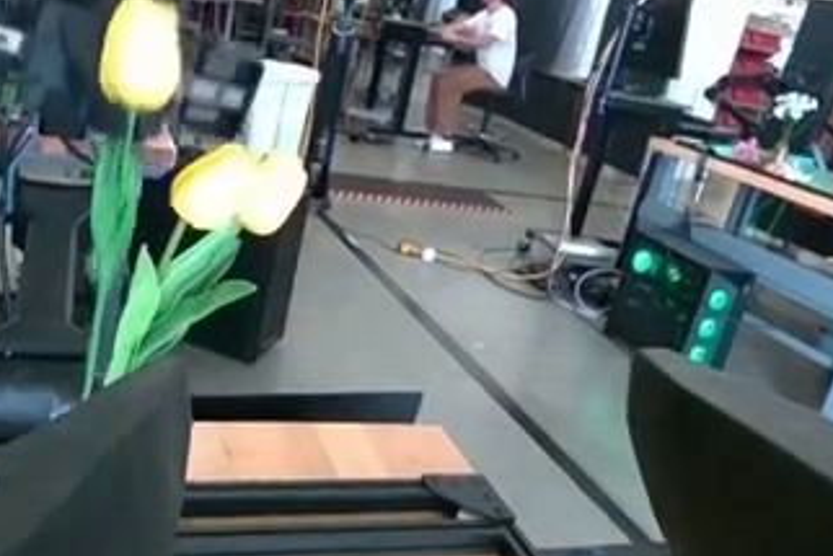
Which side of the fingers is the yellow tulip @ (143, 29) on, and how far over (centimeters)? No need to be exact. 10 centimeters to the left
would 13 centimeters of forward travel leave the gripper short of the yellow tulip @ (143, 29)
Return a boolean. true
